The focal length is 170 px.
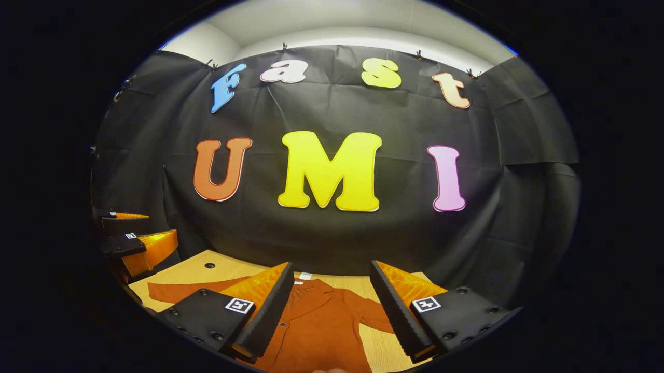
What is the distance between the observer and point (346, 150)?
23.28 inches

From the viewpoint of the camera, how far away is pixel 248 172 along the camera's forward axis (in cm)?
60.5

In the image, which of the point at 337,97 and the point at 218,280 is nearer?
the point at 218,280

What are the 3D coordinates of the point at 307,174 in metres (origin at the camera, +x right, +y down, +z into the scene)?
(-0.091, -0.066, 0.595)

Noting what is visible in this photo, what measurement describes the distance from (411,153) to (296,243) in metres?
0.59

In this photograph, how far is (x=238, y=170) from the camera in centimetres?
60.6

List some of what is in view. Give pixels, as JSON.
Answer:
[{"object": "shirt", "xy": [316, 331]}]

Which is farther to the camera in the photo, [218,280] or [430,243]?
[430,243]

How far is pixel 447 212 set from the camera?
0.58m

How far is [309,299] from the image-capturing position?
442 mm

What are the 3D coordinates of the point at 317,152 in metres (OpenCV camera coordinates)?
(-0.057, -0.162, 0.596)

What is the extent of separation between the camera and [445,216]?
58.1 cm

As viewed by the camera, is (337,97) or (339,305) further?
(337,97)

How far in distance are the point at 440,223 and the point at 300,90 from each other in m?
0.88

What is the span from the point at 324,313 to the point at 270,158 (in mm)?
638

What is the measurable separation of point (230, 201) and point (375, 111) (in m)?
0.73

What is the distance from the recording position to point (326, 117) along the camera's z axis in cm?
60.1

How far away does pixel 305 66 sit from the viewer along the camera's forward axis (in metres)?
0.62
